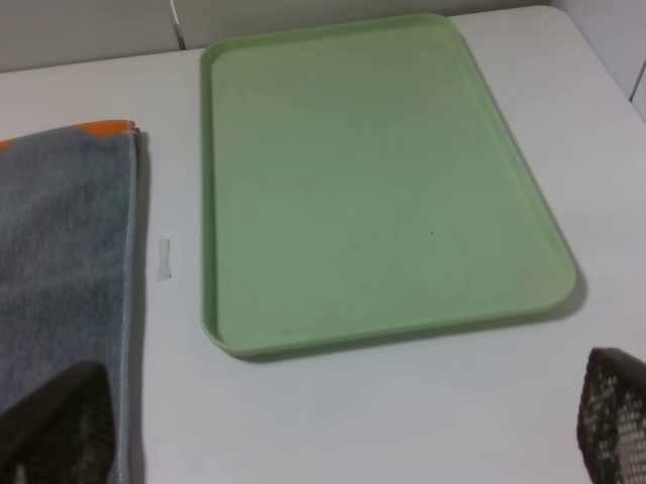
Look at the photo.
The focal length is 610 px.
<question>Does the tray at 373,182 measure less than 0.6 m from side to side? (Y/N)</question>
<answer>Y</answer>
<question>What is the depth value of the small white scrap at 164,258 in metres?</question>
<answer>0.474 m or so.</answer>
